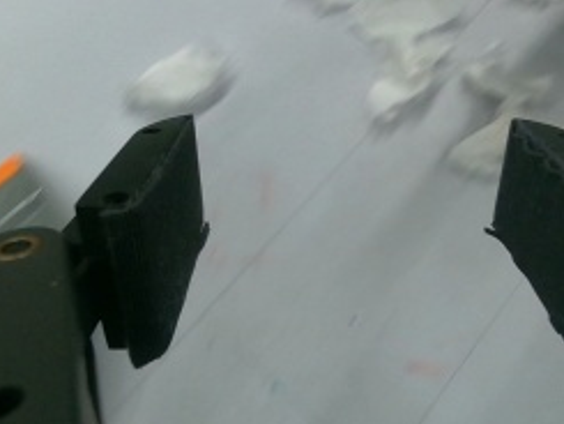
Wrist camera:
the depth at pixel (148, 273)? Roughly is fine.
8 centimetres

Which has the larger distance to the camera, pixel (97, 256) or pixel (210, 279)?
pixel (210, 279)

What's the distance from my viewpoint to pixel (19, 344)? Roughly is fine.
6 centimetres

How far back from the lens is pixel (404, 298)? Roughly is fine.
20 centimetres

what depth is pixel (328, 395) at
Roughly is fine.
19 centimetres

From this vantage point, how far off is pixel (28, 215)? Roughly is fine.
25 centimetres

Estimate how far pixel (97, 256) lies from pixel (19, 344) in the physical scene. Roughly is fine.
2 centimetres

